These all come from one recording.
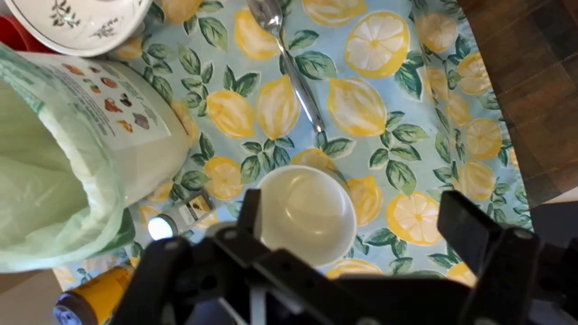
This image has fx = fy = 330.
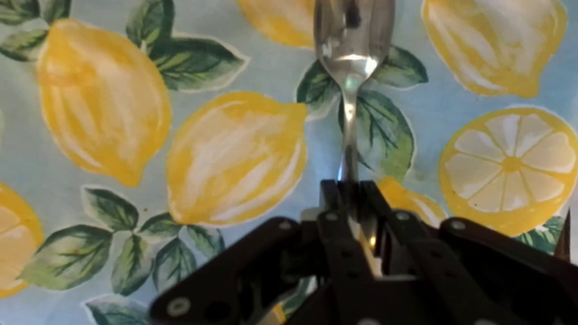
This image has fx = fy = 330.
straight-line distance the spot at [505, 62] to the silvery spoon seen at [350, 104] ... 9.0 centimeters.
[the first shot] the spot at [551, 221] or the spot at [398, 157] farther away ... The spot at [551, 221].
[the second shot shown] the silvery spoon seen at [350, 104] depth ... 17.0 centimeters.
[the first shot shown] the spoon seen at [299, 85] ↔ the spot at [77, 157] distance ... 27.3 centimeters.
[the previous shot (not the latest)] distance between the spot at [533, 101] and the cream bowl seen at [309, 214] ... 47.8 centimeters.
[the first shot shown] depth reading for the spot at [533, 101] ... 61.2 centimeters.
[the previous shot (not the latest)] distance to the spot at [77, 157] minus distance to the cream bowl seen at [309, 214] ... -13.7 centimeters.
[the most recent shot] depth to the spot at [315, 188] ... 18.3 centimeters.
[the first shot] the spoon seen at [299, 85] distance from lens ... 44.6 centimeters.
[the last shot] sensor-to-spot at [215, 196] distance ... 18.3 centimeters.
